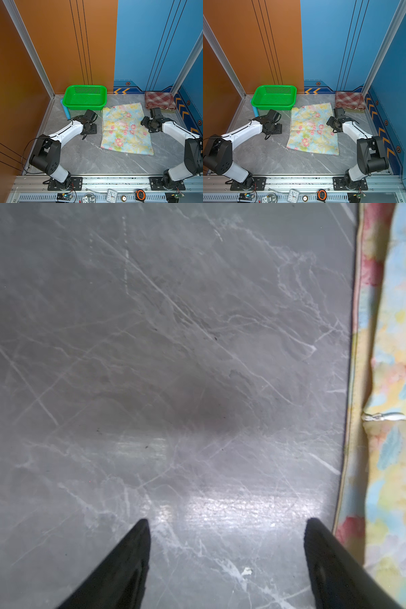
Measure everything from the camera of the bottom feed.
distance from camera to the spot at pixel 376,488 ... 13.5cm
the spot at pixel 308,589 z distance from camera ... 16.2cm
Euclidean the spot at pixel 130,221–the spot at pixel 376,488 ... 21.6cm
